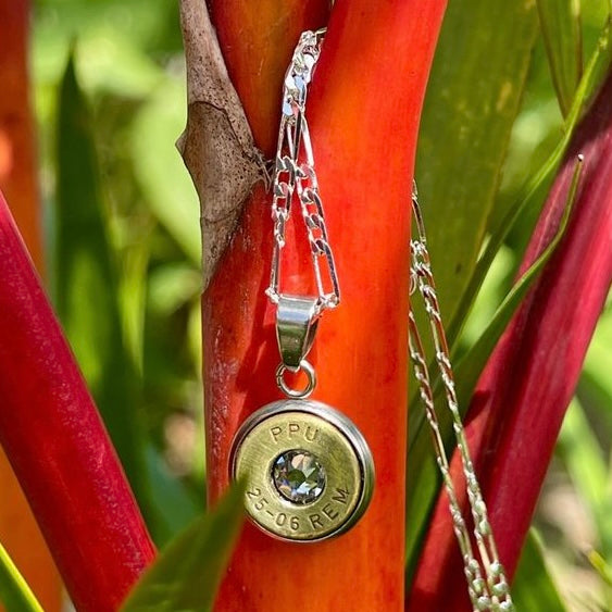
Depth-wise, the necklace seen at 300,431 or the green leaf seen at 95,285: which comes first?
The necklace
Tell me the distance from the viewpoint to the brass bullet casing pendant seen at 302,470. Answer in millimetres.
About 161 millimetres
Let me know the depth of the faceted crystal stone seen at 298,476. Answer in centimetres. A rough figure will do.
About 16 centimetres
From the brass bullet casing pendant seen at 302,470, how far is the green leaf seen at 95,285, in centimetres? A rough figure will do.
About 8 centimetres
